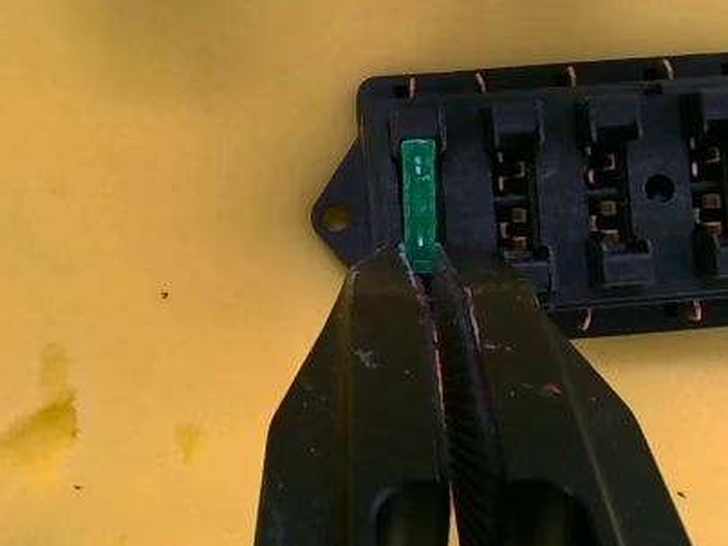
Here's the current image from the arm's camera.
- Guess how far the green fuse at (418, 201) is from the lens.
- Roughly 108 mm.
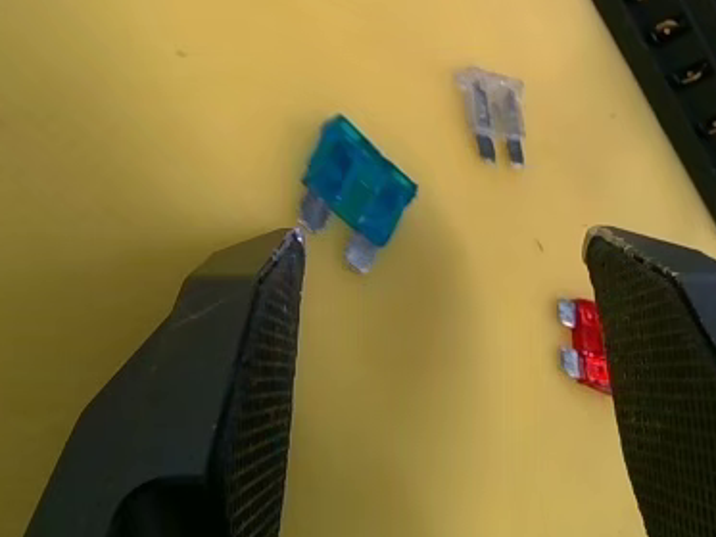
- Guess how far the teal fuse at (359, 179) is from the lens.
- Roughly 114 mm.
